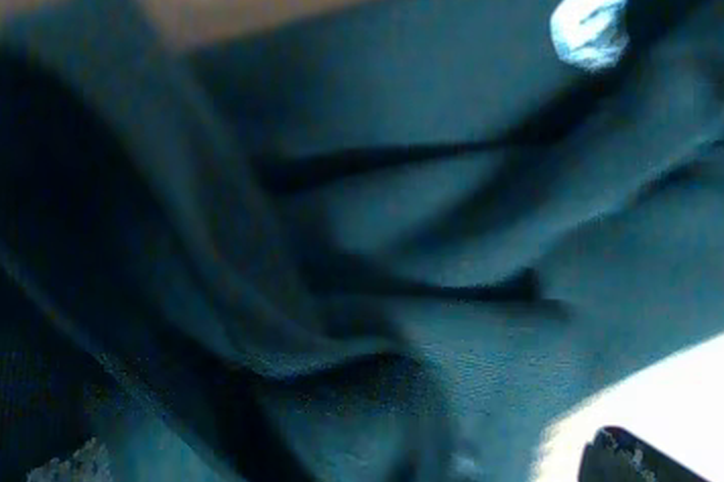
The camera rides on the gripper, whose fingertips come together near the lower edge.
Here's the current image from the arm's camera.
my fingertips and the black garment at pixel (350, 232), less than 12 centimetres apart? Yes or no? yes
